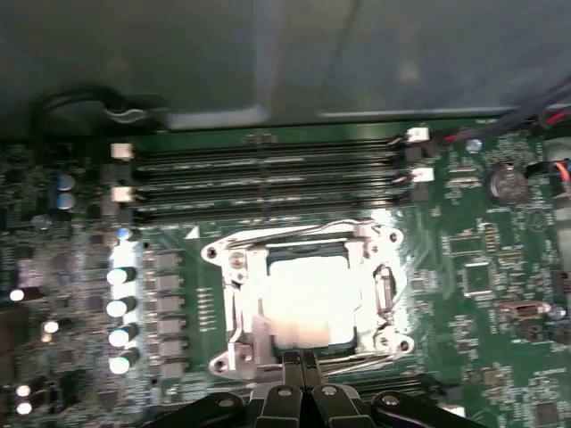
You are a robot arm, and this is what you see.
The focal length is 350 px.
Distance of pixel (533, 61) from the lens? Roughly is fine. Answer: Approximately 142 mm.
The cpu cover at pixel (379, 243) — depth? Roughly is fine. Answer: Approximately 180 mm.
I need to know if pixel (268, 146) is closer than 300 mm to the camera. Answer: Yep.
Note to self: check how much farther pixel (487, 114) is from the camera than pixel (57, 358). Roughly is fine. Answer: Approximately 29 mm.
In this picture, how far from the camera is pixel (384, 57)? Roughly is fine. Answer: Approximately 130 mm.
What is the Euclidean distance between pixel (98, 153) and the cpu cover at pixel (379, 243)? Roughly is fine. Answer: Approximately 150 mm.
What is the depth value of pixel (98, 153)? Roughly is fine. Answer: Approximately 177 mm.
